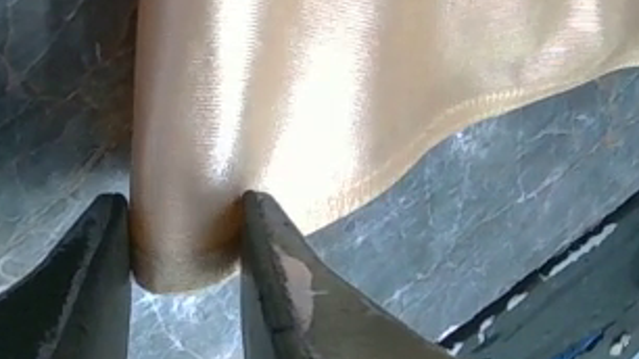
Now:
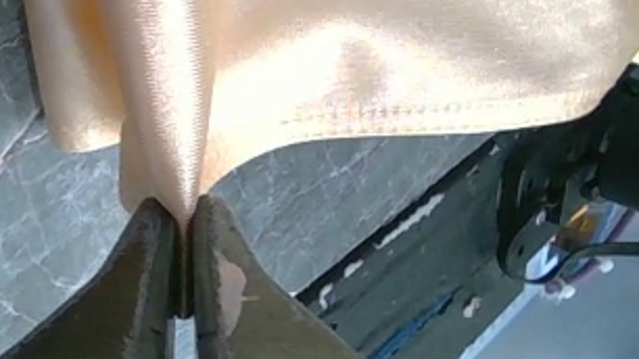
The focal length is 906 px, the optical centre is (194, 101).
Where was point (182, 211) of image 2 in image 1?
on the gripper
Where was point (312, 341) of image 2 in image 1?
on the gripper
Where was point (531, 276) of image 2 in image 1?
out of view
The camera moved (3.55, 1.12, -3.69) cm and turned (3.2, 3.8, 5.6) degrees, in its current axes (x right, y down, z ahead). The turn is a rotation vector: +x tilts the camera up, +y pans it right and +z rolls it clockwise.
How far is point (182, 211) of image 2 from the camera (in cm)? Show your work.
In image 1: it moves with the camera, so can't triangulate
Depth by eye ≈ 13.3 cm
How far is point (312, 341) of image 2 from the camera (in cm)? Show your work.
In image 1: it moves with the camera, so can't triangulate
Depth by eye ≈ 8.6 cm
